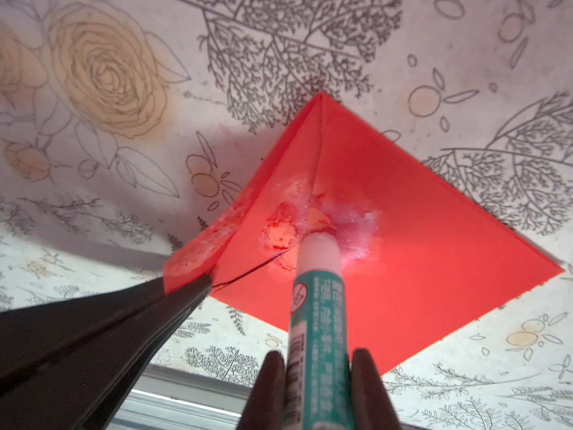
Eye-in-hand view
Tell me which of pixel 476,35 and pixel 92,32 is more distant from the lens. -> pixel 92,32
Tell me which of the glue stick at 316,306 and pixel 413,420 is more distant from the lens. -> pixel 413,420
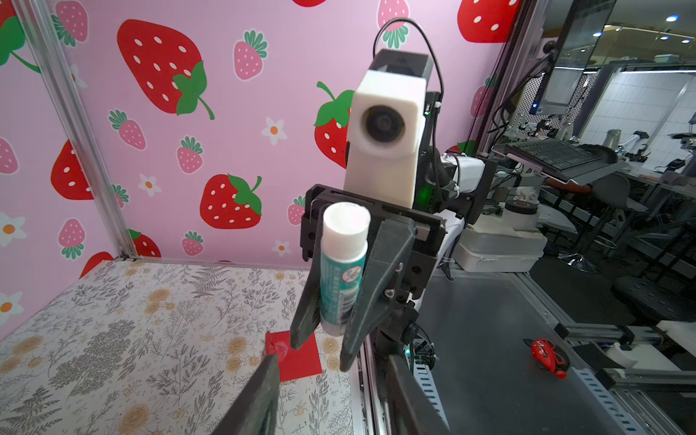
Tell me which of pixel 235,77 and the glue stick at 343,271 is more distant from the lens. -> pixel 235,77
